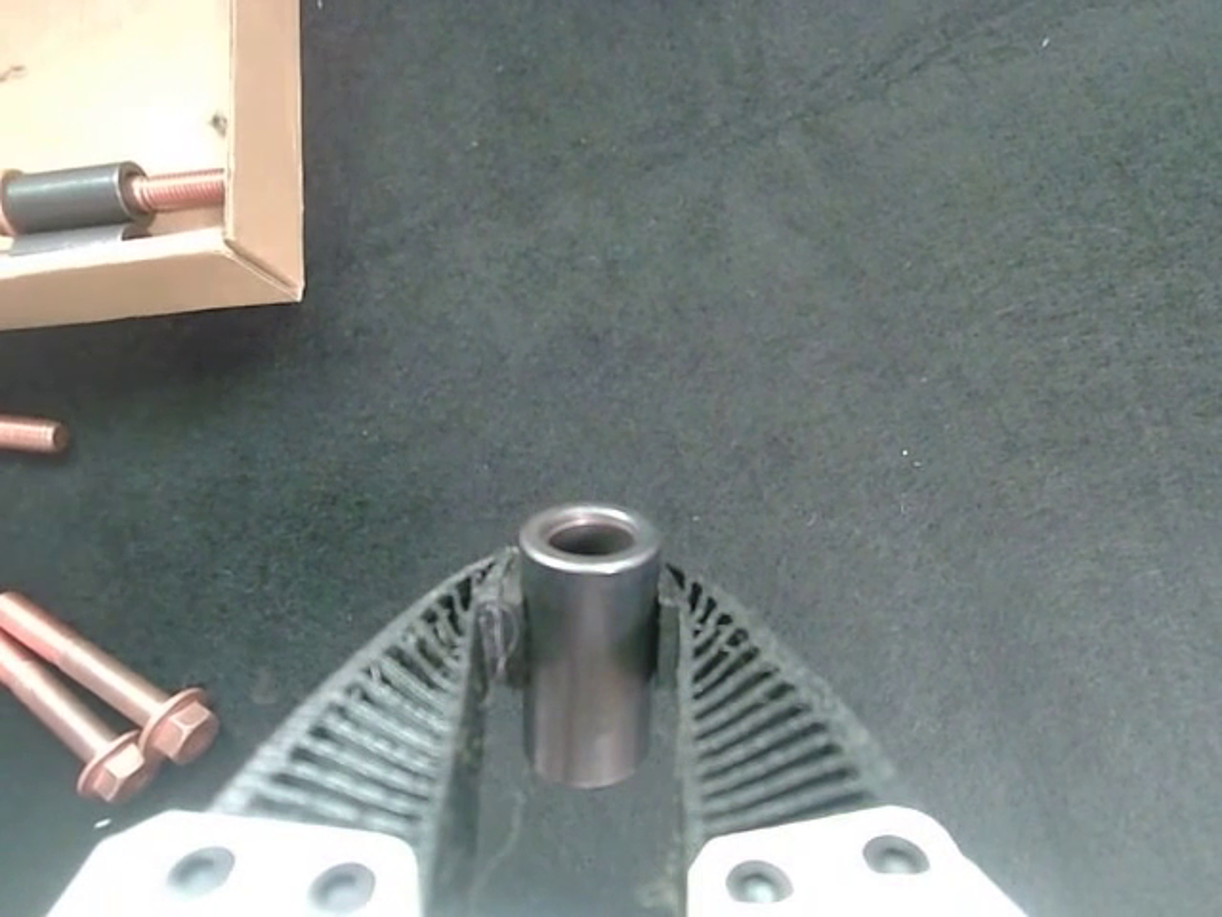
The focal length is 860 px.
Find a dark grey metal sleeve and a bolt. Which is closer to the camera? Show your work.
Dark grey metal sleeve: pixel (592, 562), depth ~ 11.8 cm
Bolt: pixel (180, 726), depth ~ 22.8 cm
Comparison: 11.8 < 22.8
Answer: dark grey metal sleeve
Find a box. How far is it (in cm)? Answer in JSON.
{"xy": [159, 85], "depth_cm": 27.7}
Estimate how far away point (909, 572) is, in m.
0.224
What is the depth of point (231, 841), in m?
0.075
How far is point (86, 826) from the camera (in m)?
0.244
